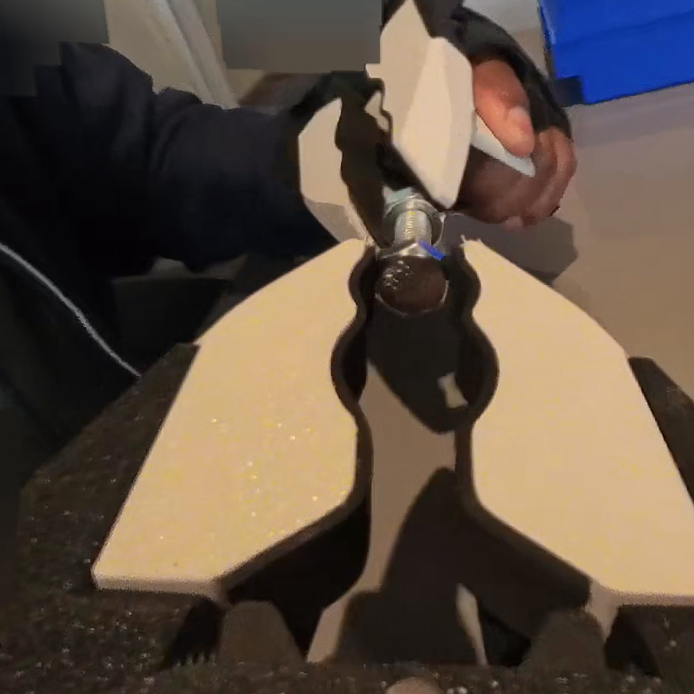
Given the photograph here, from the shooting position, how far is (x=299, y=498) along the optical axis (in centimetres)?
7.5

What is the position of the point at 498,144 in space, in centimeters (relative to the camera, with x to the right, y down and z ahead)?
(4.8, -6.4, 18.2)

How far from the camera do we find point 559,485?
7.4cm

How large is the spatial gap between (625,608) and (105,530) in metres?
0.056

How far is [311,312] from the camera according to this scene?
0.338 feet

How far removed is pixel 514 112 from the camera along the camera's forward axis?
0.597ft

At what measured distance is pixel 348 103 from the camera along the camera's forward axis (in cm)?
21.0

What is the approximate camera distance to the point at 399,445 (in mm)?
258

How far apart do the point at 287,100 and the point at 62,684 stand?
0.232 metres

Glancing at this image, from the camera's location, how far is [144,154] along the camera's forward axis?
42.5 centimetres

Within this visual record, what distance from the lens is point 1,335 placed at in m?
0.322

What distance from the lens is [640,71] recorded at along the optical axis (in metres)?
0.410

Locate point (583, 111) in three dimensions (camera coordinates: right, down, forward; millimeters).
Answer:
(180, -179, 431)

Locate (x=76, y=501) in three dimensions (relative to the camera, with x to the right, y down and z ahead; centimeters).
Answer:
(-3.0, 1.7, 7.6)
